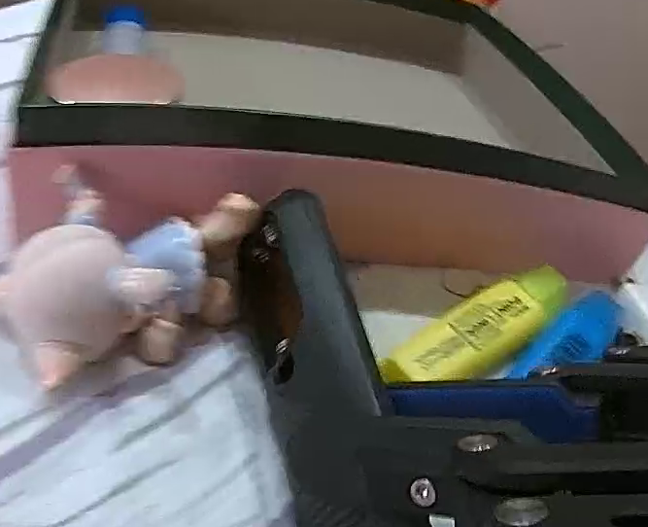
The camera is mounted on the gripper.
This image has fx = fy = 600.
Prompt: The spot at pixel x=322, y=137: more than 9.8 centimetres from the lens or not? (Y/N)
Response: Y

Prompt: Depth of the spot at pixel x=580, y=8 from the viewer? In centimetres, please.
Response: approximately 139.4 centimetres

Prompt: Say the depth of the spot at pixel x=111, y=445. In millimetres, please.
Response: approximately 145 millimetres

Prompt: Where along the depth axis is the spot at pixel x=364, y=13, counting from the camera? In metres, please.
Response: approximately 0.394 metres

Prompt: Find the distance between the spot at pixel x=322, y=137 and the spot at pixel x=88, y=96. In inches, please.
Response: approximately 3.0 inches

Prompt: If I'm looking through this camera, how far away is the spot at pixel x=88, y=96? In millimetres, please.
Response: approximately 178 millimetres

